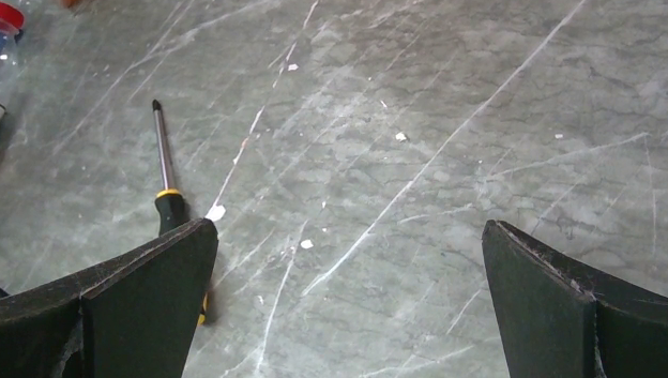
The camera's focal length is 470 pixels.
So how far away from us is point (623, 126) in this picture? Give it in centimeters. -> About 25.5 centimeters
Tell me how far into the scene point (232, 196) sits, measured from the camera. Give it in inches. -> About 13.6 inches
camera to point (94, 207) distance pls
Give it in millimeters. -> About 399 millimeters
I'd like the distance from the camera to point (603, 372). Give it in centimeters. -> About 7.3 centimeters
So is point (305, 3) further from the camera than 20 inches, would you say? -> No
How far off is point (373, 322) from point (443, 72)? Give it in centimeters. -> About 17.1 centimeters
